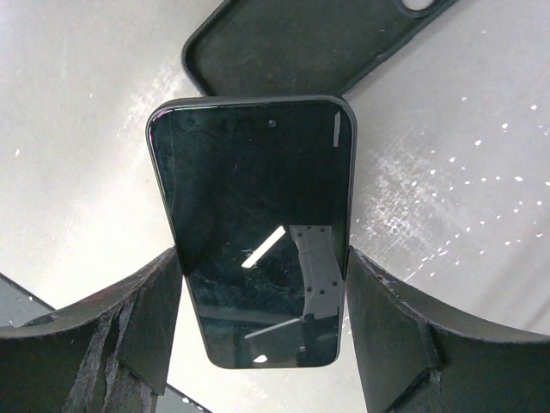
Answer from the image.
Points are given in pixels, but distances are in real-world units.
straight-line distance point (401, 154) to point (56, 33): 21.8 cm
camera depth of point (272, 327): 16.2 cm
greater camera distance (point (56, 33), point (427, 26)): point (56, 33)
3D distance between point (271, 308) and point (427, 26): 16.2 cm
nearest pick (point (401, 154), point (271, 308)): point (271, 308)
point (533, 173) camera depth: 18.3 cm
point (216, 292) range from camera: 15.1 cm
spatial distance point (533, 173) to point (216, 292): 18.1 cm
